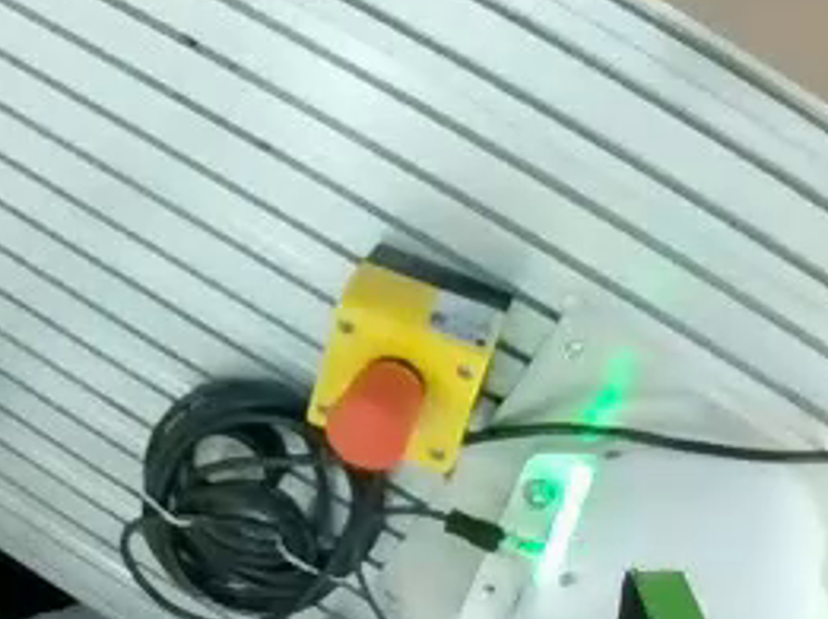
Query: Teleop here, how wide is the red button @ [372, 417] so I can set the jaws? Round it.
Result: Best guess: 0.03 m.
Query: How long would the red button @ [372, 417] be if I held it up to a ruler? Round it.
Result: Approximately 0.05 m.
